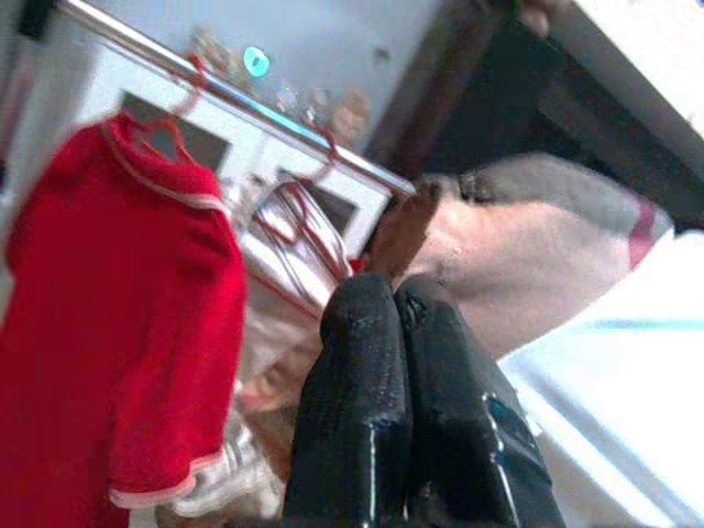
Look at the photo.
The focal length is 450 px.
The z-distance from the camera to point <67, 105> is 86 centimeters.
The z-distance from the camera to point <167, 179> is 41 centimeters.
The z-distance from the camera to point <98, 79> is 83 centimeters.
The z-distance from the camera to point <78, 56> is 85 centimeters.
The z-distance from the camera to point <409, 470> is 6 centimeters.
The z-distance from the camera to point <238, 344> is 40 centimeters.
